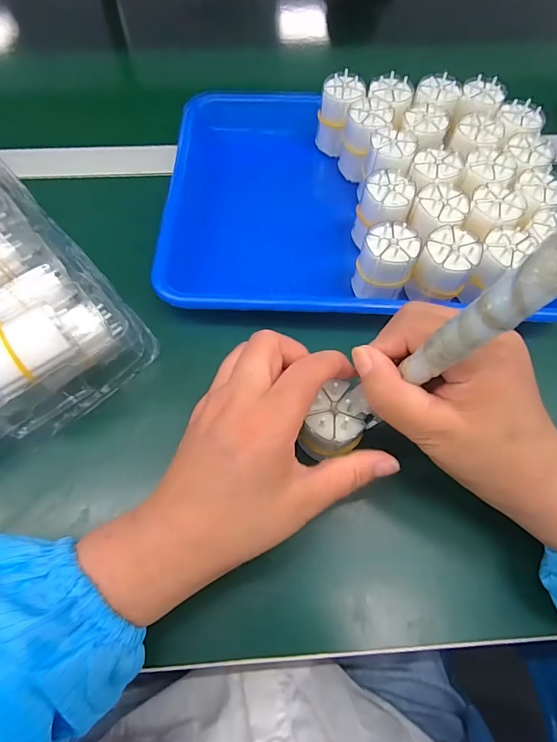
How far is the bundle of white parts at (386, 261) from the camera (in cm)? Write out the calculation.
Edge pixels: (398, 223), (370, 299)
Real size ~ 6.1 cm
Size in pixels = sqrt((398 - 370)**2 + (299 - 223)**2) = 81 px
Focal length ~ 420 px
Distance from the camera = focal length * real size / size in pixels = 420 * 6.1 / 81 = 31.6 cm
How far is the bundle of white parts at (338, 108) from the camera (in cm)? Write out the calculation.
Edge pixels: (353, 74), (319, 150)
Real size ~ 7.8 cm
Size in pixels = sqrt((353 - 319)**2 + (150 - 74)**2) = 83 px
Distance from the camera = focal length * real size / size in pixels = 420 * 7.8 / 83 = 39.5 cm
